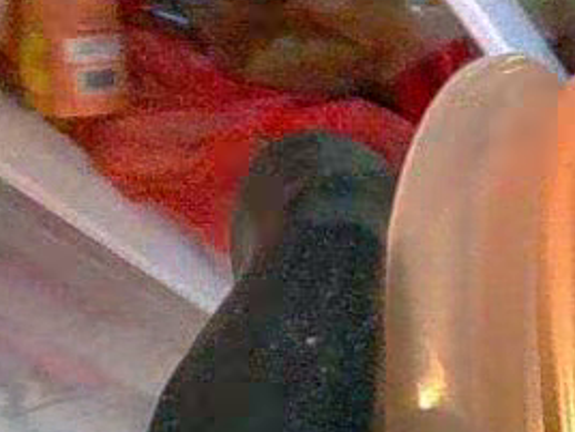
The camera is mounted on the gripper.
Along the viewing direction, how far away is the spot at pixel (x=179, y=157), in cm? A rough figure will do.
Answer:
about 39cm
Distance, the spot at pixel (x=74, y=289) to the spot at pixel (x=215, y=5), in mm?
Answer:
about 152mm
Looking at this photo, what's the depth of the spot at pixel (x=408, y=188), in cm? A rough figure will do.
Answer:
about 9cm
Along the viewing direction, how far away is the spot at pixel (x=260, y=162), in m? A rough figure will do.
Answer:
about 0.10m
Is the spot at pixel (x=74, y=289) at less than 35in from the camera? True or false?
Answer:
true
